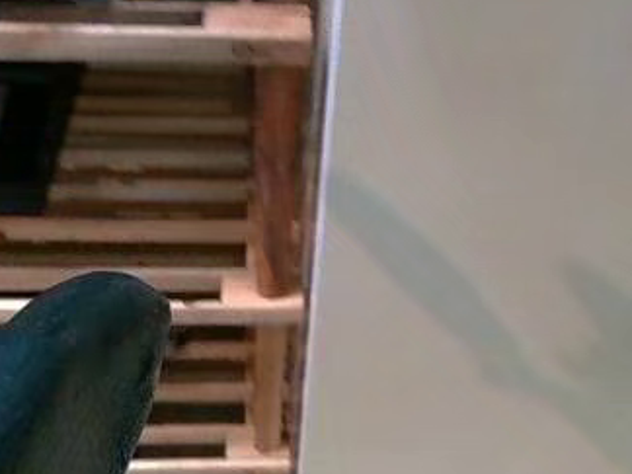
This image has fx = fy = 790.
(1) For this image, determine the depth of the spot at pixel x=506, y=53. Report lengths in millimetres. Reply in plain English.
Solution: Around 326 mm.
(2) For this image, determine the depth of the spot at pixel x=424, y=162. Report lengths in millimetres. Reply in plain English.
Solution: Around 368 mm.
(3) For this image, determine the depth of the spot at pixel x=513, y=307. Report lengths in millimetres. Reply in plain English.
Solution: Around 439 mm.
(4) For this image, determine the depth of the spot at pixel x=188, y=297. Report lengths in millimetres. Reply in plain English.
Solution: Around 520 mm.
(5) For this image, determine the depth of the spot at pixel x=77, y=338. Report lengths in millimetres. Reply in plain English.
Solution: Around 79 mm.
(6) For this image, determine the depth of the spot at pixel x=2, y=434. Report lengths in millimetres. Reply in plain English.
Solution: Around 65 mm.
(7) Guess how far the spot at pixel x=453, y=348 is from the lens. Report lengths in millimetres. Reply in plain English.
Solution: Depth: 469 mm.
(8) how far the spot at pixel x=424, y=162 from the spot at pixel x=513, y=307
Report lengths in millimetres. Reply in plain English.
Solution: Around 119 mm, point to point.
